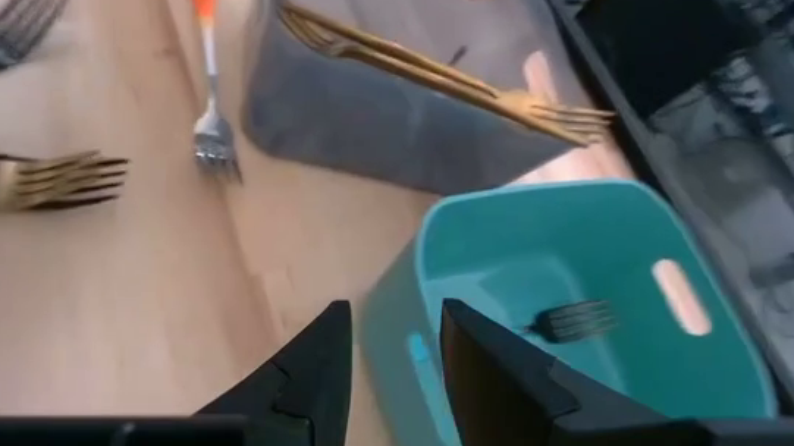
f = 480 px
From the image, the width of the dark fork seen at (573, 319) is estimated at 24mm.
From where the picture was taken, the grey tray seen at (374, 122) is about 254mm away.
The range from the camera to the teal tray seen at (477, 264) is 296mm.
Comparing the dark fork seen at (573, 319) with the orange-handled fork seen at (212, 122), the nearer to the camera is the orange-handled fork.
